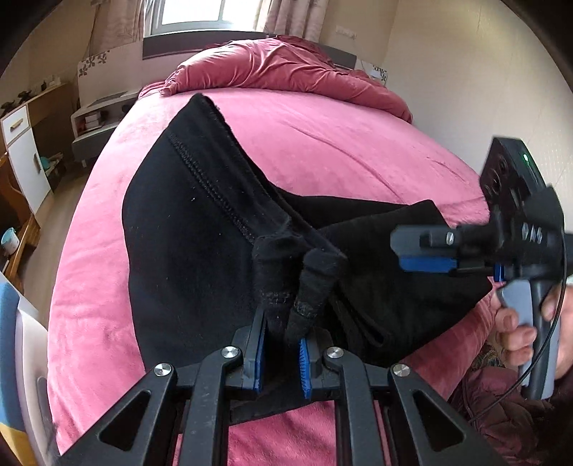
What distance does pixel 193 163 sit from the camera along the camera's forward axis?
13.8 cm

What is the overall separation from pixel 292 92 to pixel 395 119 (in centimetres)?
63.9

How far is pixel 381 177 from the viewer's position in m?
0.384

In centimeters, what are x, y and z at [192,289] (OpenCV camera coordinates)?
(-5.8, 2.6, 13.6)

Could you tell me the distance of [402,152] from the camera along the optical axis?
1.802ft

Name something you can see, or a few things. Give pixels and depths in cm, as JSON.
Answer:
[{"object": "pink bed", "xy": [322, 143], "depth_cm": 44.2}, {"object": "crumpled pink duvet", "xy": [287, 68], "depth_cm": 81.6}]

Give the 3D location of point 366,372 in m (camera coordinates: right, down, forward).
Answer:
(0.030, 0.043, 0.064)

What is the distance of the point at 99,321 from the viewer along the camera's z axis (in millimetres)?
154

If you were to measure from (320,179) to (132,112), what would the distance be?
2.513 ft

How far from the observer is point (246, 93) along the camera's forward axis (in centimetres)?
73.4

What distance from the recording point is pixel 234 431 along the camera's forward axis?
0.124 m

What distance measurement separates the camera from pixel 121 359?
0.140m

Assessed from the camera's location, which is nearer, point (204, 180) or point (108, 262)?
point (204, 180)

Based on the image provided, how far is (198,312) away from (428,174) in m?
0.639

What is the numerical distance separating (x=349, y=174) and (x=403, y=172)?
185 mm

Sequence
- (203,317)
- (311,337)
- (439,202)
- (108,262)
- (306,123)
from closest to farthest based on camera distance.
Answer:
(311,337) → (203,317) → (108,262) → (439,202) → (306,123)

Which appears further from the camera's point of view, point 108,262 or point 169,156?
point 108,262

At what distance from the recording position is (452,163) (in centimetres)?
71.6
